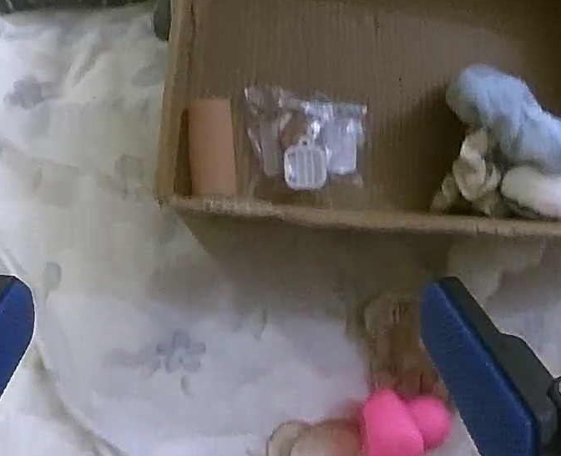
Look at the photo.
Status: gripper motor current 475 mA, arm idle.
(1) closest to cam between the pinkish roll near x=212, y=148 and the open cardboard box near x=425, y=220?
Solution: open cardboard box
(2) Is the spot at pixel x=171, y=94 or is the spot at pixel x=442, y=425 the farther one from the camera?
Solution: spot at pixel x=442, y=425
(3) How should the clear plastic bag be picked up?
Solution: Pinch it gently so the thin plastic doesn't tear and the small items inside stay put.
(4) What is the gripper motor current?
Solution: 475 mA
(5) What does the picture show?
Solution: An open cardboard box holding a pinkish cylinder, a clear bag of small items and a fluffy blue and white item sits on floral fabric, with a bright pink object in front and blue gripper fingers at the edges.
(6) If I drew a straight line from the open cardboard box near x=425, y=220 to the pinkish roll near x=212, y=148, how long would it be, in mm? Just the number.
Solution: 120
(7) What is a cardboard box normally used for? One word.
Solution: Storage
